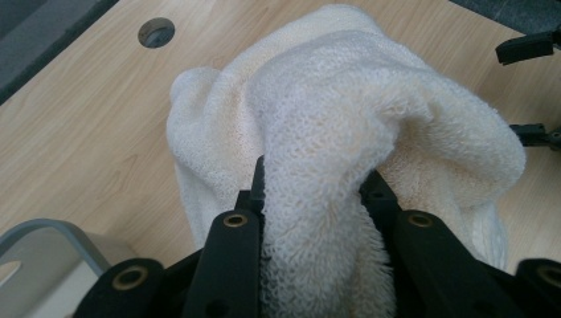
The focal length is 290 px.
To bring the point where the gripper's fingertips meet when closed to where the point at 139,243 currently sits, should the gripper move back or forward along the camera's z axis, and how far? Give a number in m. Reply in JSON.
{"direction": "forward", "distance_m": 0.175}

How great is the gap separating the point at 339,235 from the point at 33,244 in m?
0.263

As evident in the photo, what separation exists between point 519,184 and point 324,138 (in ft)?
1.001

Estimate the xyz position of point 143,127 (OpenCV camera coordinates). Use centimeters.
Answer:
(-15.7, -3.6, 32.8)

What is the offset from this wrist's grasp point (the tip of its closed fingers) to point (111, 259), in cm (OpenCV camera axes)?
(-14.3, 7.1, 11.1)

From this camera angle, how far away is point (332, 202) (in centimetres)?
7.6

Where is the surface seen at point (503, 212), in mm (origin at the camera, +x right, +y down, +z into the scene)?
(216, 52, 276)

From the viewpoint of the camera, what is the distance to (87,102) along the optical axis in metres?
0.343

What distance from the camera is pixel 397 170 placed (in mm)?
115

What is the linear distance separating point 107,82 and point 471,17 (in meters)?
0.452

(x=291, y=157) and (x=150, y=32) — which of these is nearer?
(x=291, y=157)

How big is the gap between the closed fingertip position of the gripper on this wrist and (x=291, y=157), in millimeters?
34

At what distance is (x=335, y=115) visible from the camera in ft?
0.267

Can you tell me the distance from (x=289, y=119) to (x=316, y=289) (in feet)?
0.153

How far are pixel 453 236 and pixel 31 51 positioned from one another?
1.526 m

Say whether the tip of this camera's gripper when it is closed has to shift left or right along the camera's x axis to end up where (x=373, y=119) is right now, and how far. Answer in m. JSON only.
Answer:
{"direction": "right", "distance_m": 0.017}

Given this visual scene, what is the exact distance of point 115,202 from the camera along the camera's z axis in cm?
30.3

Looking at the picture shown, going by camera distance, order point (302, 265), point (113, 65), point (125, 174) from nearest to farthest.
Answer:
point (302, 265)
point (125, 174)
point (113, 65)

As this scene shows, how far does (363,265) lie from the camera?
0.074m

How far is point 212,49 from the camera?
35.6 centimetres

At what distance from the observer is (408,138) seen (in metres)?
0.102

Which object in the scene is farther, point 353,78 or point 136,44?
point 136,44

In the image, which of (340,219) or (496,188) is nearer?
(340,219)

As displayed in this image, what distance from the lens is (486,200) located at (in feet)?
0.382

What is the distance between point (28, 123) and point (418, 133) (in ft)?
1.392

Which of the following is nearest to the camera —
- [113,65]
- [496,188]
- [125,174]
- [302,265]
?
[302,265]

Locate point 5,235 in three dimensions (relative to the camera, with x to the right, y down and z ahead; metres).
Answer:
(-0.200, 0.055, 0.208)
